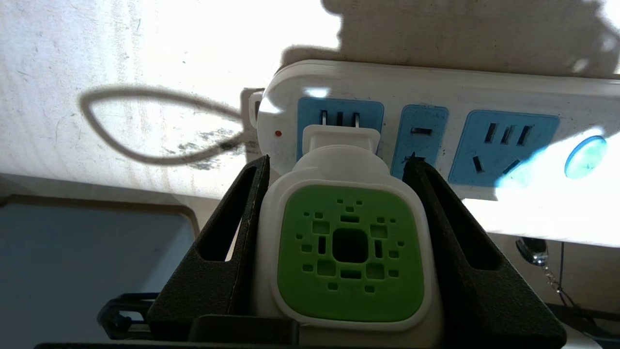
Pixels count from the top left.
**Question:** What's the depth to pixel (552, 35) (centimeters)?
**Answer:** 12.5 centimeters

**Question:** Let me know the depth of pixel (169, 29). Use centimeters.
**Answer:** 14.8 centimeters

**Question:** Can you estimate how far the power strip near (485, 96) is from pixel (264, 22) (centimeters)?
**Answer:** 10.0 centimeters

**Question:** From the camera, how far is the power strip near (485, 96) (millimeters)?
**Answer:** 129 millimeters

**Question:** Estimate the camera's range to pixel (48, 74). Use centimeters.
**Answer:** 17.1 centimeters

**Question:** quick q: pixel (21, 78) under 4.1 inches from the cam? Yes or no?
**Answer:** no

